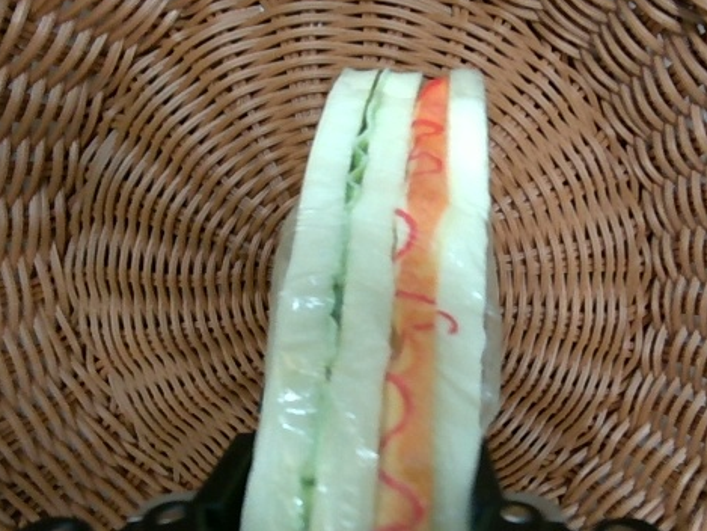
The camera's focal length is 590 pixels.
Does the pale triangular sandwich at <373, 359> lie beyond 300 millimeters of the camera?
A: Yes
B: No
B: No
The surface at <555, 310> vs the basket at <644, 103>: is the first one nearer the camera?
A: Yes
B: No
B: No
distance camera the surface at <654, 313>
A: 836 millimeters
B: 415 millimeters
C: 206 millimeters
D: 102 millimeters
C: 206 millimeters
Which is at less depth: the surface at <528, 438> or the surface at <701, 475>?
A: the surface at <701, 475>
B: the surface at <528, 438>
A: the surface at <701, 475>
Can you tell how far the surface at <42, 98> is from the camera?
A: 120 millimeters
B: 574 millimeters
C: 341 millimeters
D: 203 millimeters
D: 203 millimeters
dist the basket at <644, 103> to the pale triangular sandwich at <373, 359>?
A: 126 millimeters
B: 74 millimeters
A: 126 millimeters
What depth would a depth sensor at the camera report for the surface at <587, 118>?
A: 465 millimeters
B: 200 millimeters
C: 305 millimeters
D: 710 millimeters
B: 200 millimeters
What is the depth value of the surface at <648, 409>?
A: 347 millimeters
B: 120 millimeters
C: 204 millimeters
C: 204 millimeters
